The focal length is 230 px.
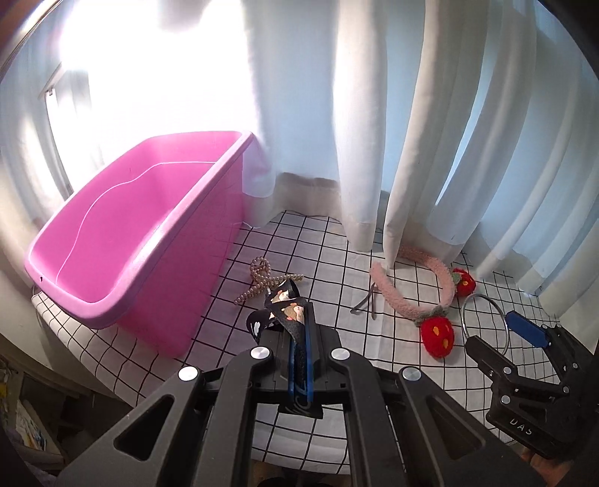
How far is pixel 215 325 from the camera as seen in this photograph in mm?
307

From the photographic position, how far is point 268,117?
1.012ft

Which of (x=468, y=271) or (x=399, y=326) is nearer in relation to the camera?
(x=399, y=326)

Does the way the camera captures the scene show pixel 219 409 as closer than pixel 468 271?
Yes

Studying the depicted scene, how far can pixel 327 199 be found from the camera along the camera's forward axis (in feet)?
1.497

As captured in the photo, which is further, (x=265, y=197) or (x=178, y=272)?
(x=265, y=197)

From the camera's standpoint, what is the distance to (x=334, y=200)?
453 millimetres

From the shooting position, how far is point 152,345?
0.209 m

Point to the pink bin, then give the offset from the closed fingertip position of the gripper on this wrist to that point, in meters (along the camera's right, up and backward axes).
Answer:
(124,240), offset (-0.333, 0.055, -0.212)

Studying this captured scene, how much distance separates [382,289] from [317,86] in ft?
1.142

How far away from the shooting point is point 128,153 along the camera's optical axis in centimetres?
31.1

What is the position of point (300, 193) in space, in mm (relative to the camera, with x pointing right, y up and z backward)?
(1, 117, -458)

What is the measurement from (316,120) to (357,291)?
0.297 meters

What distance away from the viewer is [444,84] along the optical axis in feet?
0.606

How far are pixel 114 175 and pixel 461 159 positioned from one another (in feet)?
1.893

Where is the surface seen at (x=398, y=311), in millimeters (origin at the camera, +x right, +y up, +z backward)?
(156, -96, -332)

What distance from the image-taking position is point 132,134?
0.314 m

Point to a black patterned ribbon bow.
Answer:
(281, 304)

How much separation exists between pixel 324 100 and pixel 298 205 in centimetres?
22.3
